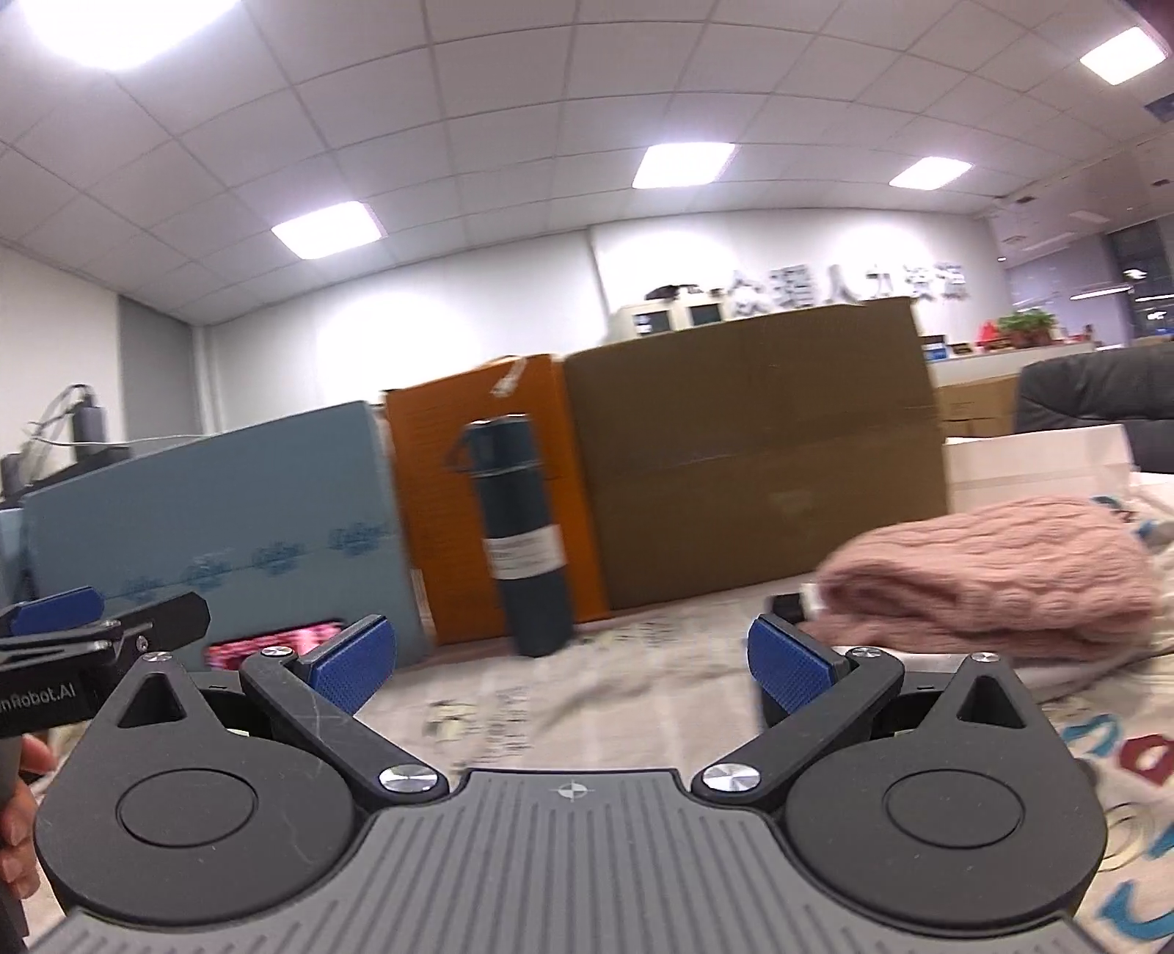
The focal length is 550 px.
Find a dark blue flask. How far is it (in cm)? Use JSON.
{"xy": [525, 544], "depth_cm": 48.5}
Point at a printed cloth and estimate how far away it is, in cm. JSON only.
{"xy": [588, 705], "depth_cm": 32.6}
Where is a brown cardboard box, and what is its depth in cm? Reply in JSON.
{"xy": [756, 456], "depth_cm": 54.4}
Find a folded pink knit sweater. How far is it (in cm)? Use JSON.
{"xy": [991, 580], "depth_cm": 19.9}
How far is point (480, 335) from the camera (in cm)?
398.1
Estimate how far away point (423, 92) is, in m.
1.953
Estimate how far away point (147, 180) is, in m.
1.745
